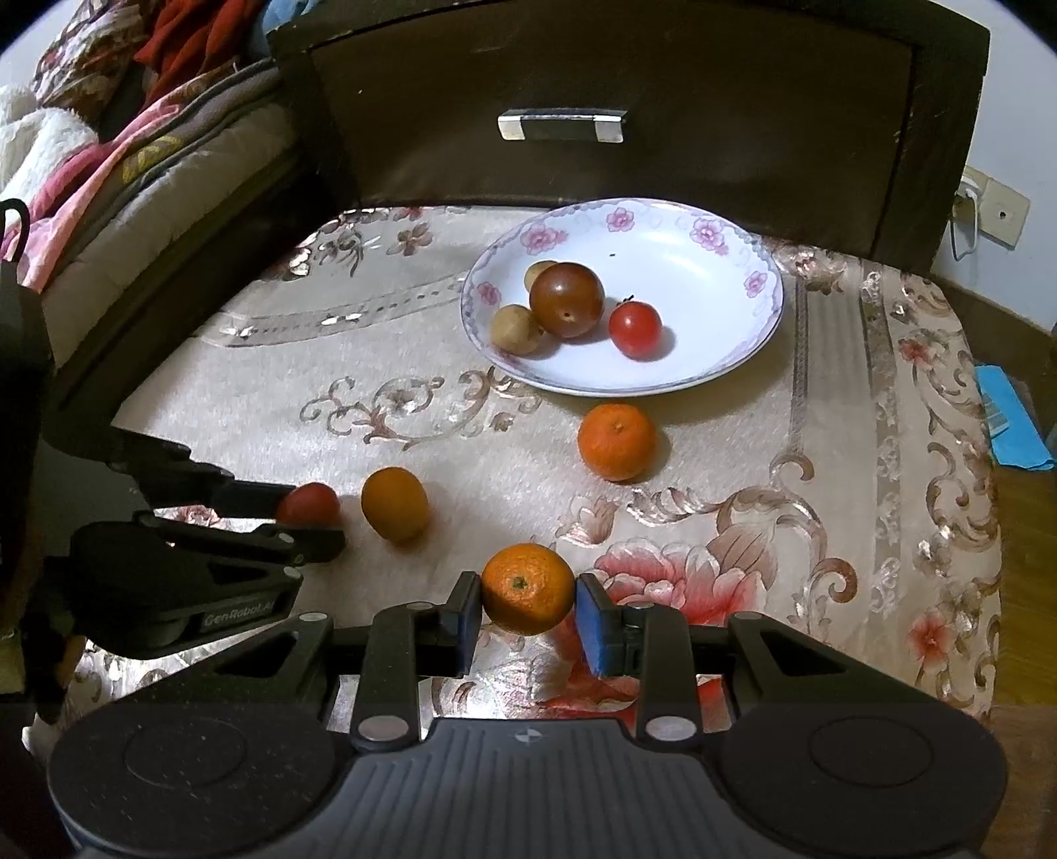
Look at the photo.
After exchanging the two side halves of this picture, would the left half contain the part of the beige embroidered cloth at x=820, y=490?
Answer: yes
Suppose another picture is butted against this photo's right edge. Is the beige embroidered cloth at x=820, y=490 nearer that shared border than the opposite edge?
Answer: yes
